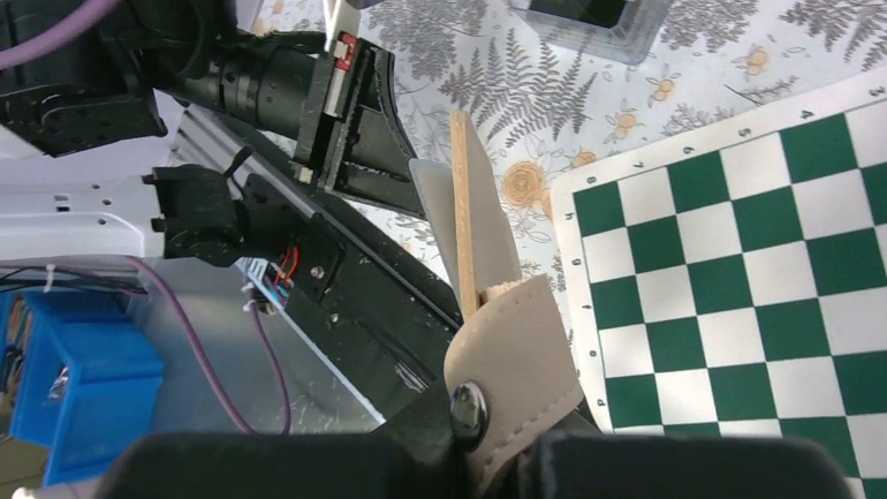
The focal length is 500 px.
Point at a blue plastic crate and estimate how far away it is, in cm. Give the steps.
Location: (86, 339)
Opposite edges: (21, 383), (155, 397)
Span in pixels = sqrt((155 - 21)^2 + (397 - 383)^2) = 135 px
Actual span ≈ 19.5 cm
Distance from the camera = focal length * actual span / span in pixels = 500 * 19.5 / 135 = 72.2 cm
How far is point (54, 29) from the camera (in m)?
0.274
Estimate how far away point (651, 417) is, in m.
0.361
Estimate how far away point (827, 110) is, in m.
0.314
